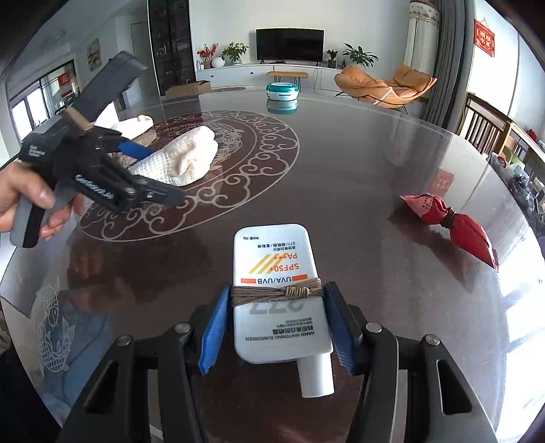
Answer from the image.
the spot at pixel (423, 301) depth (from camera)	12.4cm
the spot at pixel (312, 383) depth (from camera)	8.5cm
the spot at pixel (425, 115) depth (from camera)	182.3cm
